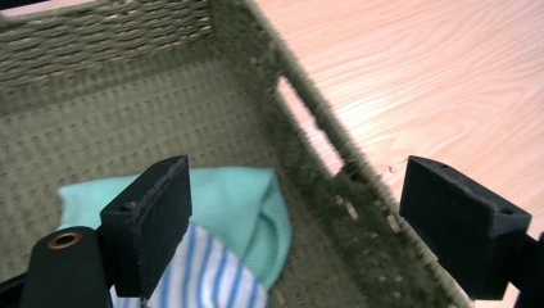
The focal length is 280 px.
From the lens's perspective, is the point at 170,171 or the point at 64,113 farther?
the point at 64,113

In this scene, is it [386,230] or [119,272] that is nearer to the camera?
[119,272]

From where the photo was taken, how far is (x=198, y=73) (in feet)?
0.991

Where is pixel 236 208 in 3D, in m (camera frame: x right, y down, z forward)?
(-0.027, 0.042, 0.216)

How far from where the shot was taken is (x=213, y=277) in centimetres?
19.3

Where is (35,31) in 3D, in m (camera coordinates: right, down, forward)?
(-0.208, -0.108, 0.242)

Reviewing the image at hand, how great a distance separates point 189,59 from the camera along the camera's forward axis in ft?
1.016

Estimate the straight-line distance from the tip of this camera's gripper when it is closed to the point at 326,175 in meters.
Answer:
0.086

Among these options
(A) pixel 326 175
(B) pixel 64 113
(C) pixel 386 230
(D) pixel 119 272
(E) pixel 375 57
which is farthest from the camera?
(E) pixel 375 57

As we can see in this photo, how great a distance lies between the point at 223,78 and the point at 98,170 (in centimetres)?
15.1

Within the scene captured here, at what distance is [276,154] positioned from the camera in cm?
27.0

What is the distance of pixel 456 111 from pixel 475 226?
31.0cm

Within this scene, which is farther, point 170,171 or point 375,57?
point 375,57

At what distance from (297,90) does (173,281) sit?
15.1 centimetres

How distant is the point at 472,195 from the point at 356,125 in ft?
0.777

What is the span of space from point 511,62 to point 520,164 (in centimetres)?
16.1

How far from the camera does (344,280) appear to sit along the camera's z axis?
22.8 cm

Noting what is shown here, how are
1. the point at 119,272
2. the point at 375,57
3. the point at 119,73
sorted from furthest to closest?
the point at 375,57
the point at 119,73
the point at 119,272

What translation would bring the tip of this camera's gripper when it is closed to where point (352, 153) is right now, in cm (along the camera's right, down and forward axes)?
(3.3, -0.8, 3.6)

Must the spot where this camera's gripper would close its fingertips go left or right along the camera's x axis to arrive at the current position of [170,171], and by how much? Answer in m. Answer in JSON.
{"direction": "left", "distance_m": 0.040}

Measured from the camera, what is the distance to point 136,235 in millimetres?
65

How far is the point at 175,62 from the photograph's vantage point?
30.6 cm

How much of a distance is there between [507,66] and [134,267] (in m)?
0.480

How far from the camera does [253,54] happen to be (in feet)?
0.731

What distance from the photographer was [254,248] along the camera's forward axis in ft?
0.711

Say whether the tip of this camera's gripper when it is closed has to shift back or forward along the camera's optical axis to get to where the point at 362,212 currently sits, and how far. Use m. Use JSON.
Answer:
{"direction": "forward", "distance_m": 0.054}

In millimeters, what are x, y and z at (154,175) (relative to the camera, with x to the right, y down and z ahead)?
(-34, 6, 81)
